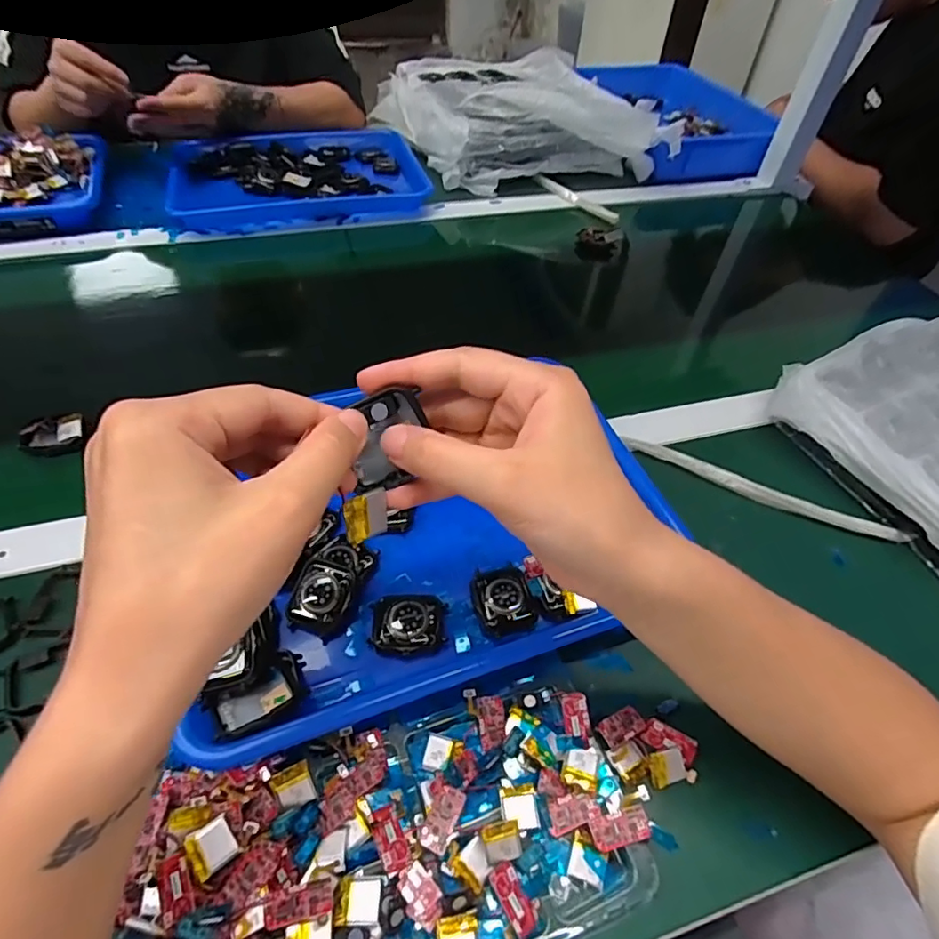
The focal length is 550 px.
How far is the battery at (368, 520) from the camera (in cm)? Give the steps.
Opposite edges: (363, 492), (363, 542)
Real size ~ 2.0 cm
Size in the image = 542 - 492 = 50 px
Depth = focal length * real size / size in the image = 550 * 2.0 / 50 = 22.0 cm
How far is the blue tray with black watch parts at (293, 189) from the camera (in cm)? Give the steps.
Opposite edges: (165, 194), (425, 169)
Real size ~ 35.3 cm
Size in the image = sqrt((425 - 165)**2 + (194 - 169)**2) = 261 px
Depth = focal length * real size / size in the image = 550 * 35.3 / 261 = 74.4 cm
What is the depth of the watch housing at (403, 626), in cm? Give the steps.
Opposite edges: (371, 627), (445, 627)
Real size ~ 4.5 cm
Size in the image = 445 - 371 = 74 px
Depth = focal length * real size / size in the image = 550 * 4.5 / 74 = 33.4 cm
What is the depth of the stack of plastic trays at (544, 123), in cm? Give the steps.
Opposite edges: (384, 125), (652, 103)
Real size ~ 40.2 cm
Size in the image = sqrt((652 - 384)**2 + (125 - 103)**2) = 269 px
Depth = focal length * real size / size in the image = 550 * 40.2 / 269 = 82.2 cm
